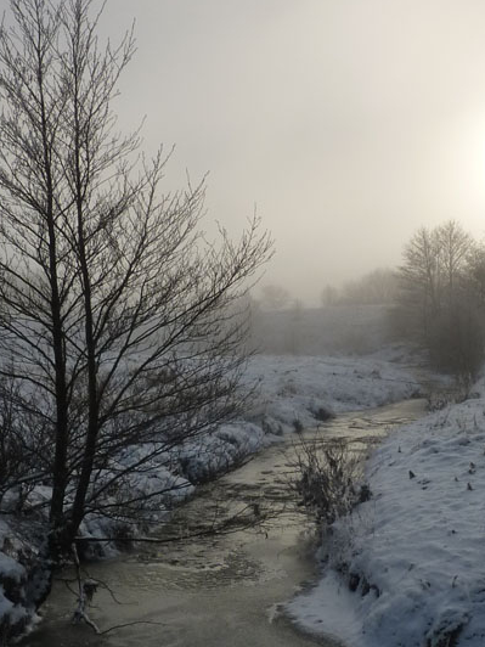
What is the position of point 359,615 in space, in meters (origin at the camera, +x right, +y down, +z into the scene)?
(1.59, 4.01, 9.13)

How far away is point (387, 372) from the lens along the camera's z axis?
4442 cm

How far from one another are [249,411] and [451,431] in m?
8.71

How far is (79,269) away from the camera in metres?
10.7

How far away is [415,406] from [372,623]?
22.7m

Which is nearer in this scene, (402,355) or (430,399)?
(430,399)

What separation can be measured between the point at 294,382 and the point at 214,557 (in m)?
20.7

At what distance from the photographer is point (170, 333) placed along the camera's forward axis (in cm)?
1120

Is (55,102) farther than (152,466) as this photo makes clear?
No

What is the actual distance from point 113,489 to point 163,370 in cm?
213

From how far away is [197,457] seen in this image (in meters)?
17.5

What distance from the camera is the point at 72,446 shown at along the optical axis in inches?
442

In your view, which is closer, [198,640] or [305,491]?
[198,640]

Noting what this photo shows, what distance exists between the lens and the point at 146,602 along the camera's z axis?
1044 centimetres

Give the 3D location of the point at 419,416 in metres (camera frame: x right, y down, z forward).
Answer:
(6.82, 3.59, 26.19)

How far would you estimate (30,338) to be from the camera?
11418 mm

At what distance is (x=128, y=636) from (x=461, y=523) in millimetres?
5048

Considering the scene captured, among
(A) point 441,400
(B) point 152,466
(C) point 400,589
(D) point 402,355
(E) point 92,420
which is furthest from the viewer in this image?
(D) point 402,355

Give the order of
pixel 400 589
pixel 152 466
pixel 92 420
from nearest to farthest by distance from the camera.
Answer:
pixel 400 589 < pixel 92 420 < pixel 152 466

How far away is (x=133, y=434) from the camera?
431 inches

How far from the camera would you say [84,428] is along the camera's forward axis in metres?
11.9

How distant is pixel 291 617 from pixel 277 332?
6139 centimetres

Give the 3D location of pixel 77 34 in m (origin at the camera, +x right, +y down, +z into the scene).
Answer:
(-2.27, -3.99, 10.63)
